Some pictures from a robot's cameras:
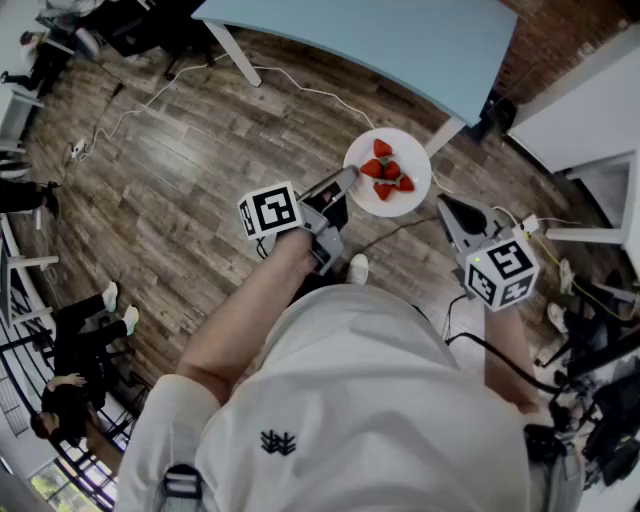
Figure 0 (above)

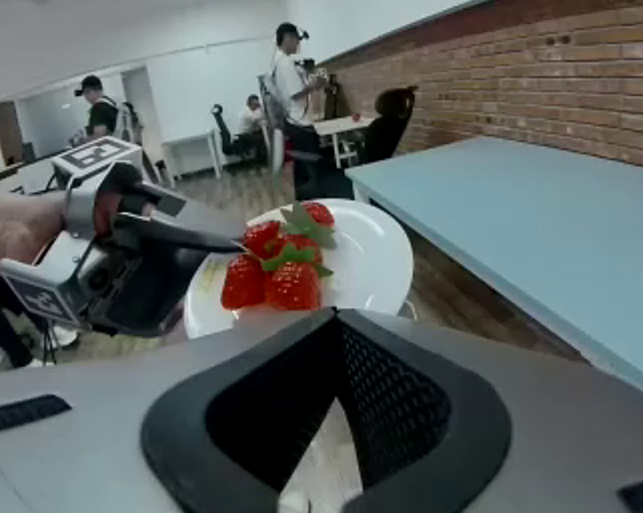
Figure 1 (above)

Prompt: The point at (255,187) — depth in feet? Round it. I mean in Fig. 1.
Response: 12 feet

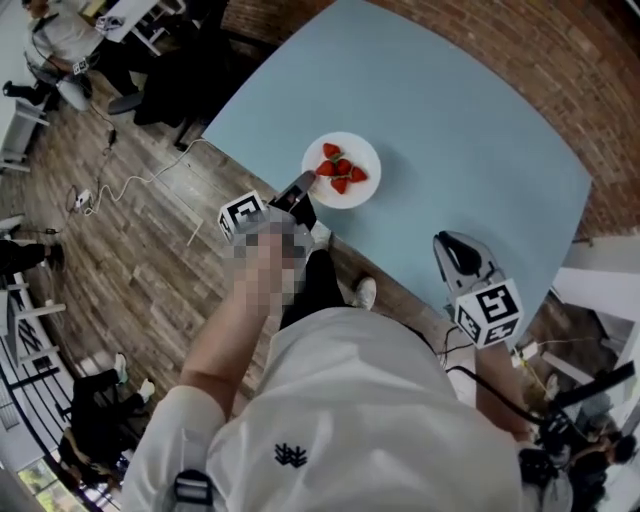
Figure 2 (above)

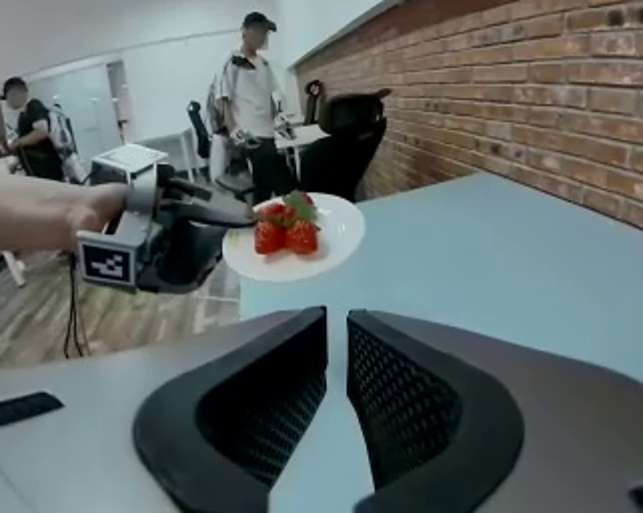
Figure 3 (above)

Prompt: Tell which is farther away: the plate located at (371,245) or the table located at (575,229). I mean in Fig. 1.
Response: the table

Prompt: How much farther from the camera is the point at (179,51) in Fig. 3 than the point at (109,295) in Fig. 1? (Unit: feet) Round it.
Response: 11 feet

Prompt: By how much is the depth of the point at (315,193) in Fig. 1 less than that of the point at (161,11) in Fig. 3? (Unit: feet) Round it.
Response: 4 feet

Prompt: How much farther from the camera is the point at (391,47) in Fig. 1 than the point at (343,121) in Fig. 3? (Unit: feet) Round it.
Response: 3 feet

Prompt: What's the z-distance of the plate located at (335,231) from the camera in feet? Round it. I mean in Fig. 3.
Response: 1 foot

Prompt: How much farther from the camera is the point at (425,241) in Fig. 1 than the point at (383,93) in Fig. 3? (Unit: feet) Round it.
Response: 3 feet

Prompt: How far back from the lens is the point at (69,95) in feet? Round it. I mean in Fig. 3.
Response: 12 feet

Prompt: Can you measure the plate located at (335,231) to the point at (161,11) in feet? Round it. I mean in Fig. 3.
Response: 16 feet

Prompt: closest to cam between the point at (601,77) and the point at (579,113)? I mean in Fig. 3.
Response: the point at (601,77)

